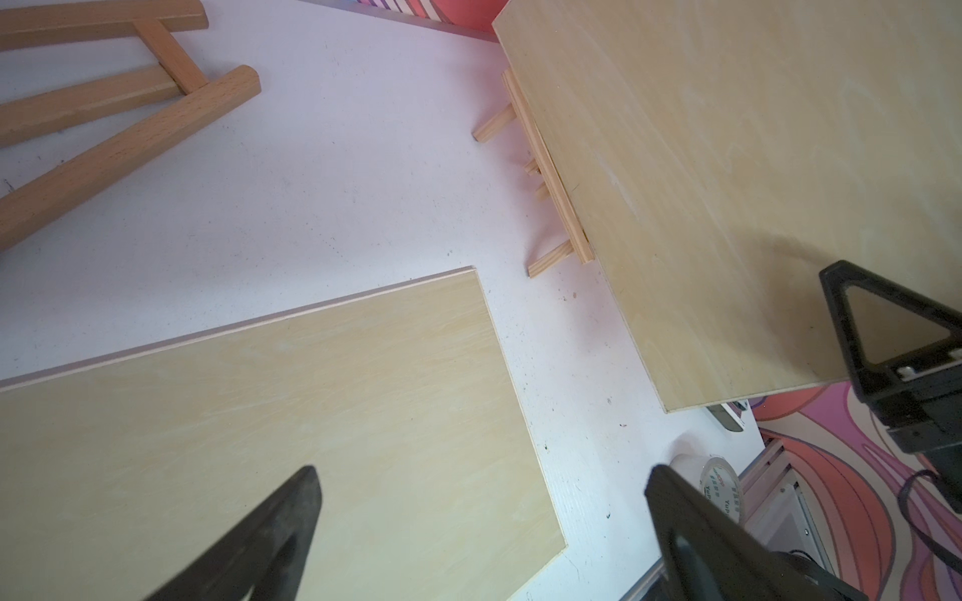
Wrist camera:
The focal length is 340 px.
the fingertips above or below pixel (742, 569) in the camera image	above
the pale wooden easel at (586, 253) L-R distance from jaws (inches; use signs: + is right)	+5
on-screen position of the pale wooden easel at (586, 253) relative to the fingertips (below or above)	above
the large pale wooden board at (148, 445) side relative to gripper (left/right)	left
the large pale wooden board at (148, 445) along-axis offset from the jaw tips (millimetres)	102
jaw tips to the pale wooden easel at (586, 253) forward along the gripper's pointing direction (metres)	0.29
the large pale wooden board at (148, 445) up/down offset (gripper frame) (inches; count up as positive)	-4
